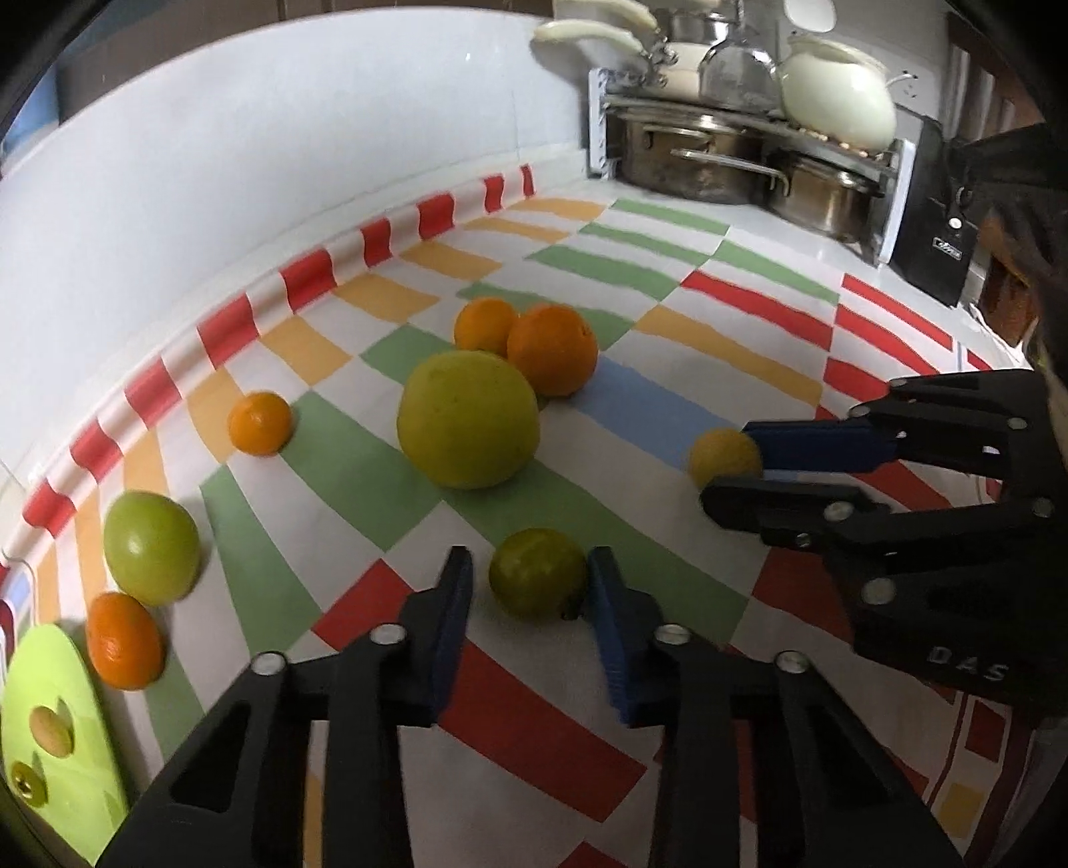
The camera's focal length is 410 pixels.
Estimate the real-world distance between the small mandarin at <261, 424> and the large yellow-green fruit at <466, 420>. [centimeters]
11.0
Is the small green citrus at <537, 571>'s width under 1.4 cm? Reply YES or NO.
NO.
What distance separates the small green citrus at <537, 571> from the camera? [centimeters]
10.7
